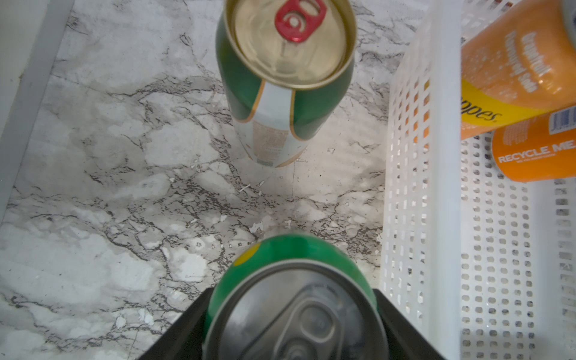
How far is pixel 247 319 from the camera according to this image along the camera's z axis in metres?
0.064

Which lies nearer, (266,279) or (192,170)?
(266,279)

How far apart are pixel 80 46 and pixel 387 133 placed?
0.943 ft

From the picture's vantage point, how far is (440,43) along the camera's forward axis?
0.338 feet

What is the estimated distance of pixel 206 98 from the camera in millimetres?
183

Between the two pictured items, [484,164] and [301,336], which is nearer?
[301,336]

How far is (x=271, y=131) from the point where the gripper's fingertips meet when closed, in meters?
0.075

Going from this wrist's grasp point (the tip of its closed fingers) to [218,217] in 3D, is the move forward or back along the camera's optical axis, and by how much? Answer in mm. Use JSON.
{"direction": "forward", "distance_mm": 78}

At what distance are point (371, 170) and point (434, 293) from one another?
0.129m

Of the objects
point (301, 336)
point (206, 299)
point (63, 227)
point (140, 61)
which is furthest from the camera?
point (140, 61)

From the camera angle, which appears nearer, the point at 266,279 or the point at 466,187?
the point at 266,279

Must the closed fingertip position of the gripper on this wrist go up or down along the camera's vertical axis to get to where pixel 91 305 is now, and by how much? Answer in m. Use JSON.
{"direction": "down", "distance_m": 0.035}

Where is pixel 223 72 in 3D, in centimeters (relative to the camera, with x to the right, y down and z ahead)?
(-2.8, -4.3, 8.4)

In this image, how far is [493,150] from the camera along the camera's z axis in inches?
8.41

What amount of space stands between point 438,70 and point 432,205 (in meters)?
0.063

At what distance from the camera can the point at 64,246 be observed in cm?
15.2

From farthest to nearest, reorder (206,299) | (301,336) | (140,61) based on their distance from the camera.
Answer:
(140,61) → (206,299) → (301,336)

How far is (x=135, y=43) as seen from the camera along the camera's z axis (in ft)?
0.584

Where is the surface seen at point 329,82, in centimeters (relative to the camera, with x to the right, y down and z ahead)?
(1.5, -3.7, 7.9)

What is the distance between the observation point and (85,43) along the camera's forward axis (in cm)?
17.1

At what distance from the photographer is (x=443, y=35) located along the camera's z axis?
0.337ft

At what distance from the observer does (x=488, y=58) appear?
0.123 m

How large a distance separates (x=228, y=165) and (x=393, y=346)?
0.158m

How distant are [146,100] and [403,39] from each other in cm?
27.2

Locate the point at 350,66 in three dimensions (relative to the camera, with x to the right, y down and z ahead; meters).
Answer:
(0.025, -0.045, 0.084)

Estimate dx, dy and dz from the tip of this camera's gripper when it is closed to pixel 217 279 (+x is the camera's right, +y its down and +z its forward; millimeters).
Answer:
(-61, 24, 72)

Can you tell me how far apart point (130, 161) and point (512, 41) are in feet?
0.874
